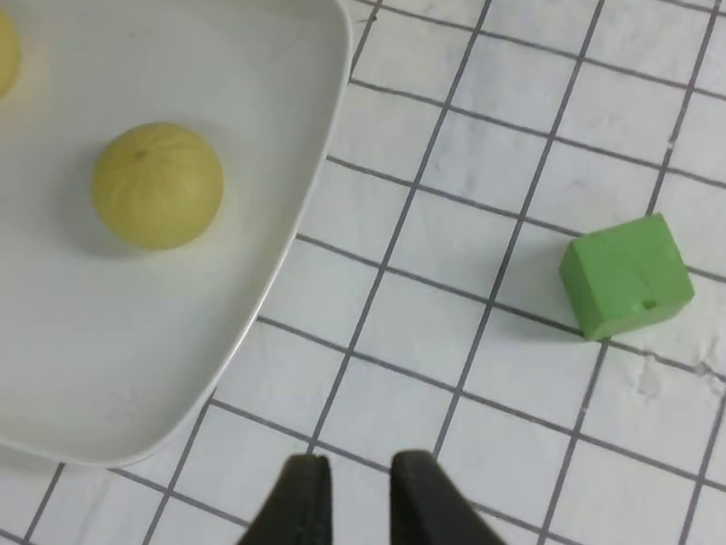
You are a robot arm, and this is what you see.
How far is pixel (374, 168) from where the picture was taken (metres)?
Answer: Close to 0.372 metres.
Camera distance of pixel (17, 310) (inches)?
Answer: I'd say 14.0 inches.
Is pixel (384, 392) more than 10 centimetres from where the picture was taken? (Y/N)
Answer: Y
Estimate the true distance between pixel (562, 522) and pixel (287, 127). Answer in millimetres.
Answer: That's roughly 205 millimetres.
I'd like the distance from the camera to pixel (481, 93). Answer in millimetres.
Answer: Estimated at 379 millimetres.
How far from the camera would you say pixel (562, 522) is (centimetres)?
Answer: Depth: 31.6 centimetres.
